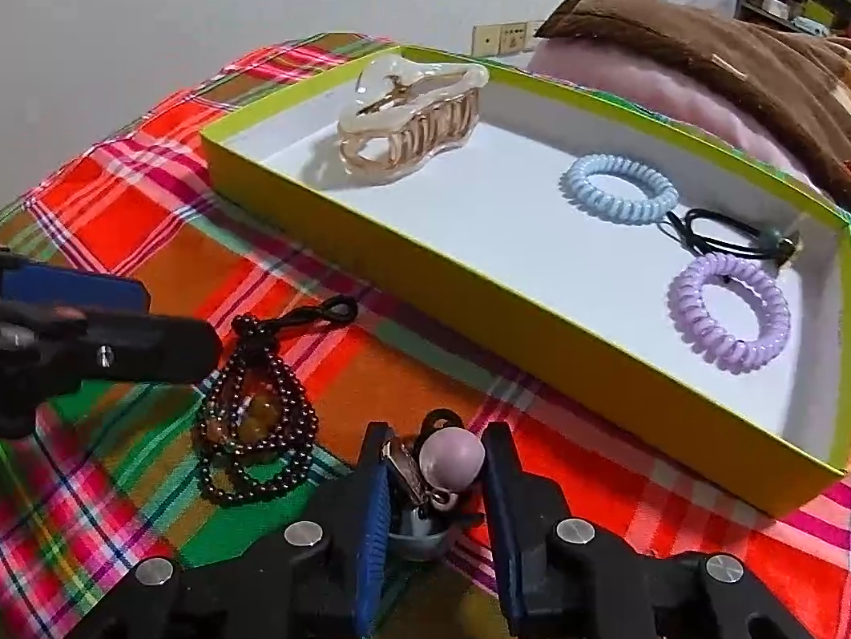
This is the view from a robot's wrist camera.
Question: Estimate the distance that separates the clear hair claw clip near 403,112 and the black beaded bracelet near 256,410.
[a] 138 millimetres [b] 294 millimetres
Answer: a

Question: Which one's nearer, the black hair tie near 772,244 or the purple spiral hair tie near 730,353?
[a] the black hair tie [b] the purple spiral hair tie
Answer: b

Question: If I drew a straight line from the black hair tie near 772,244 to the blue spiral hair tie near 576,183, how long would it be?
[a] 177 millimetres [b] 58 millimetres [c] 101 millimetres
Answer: c

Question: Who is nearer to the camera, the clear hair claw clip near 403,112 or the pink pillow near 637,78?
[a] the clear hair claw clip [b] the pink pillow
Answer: a

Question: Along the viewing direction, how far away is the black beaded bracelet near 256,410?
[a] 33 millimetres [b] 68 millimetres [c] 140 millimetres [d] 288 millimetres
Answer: c

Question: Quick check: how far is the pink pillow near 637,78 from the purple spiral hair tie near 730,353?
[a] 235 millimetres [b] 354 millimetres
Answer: b

